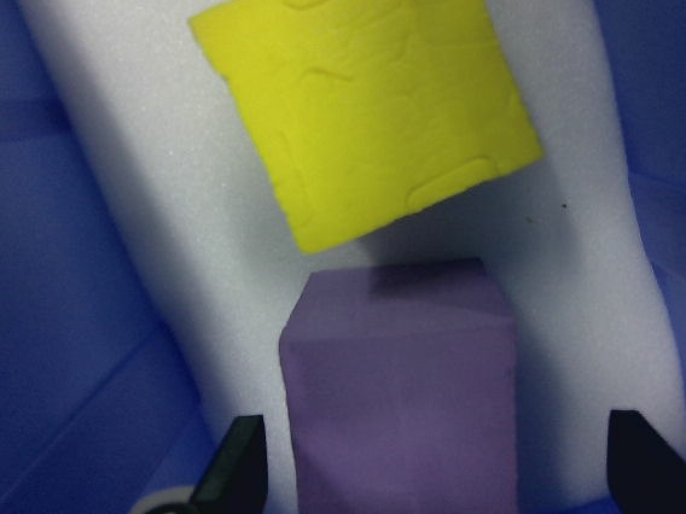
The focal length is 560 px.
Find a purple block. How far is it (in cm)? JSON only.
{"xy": [399, 354], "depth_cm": 13.8}
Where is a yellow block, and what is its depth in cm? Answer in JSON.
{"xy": [360, 62], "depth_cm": 12.2}
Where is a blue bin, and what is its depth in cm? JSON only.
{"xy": [103, 428], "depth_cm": 15.5}
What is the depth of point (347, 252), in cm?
19.6
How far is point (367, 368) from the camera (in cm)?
13.9
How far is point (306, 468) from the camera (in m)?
0.146
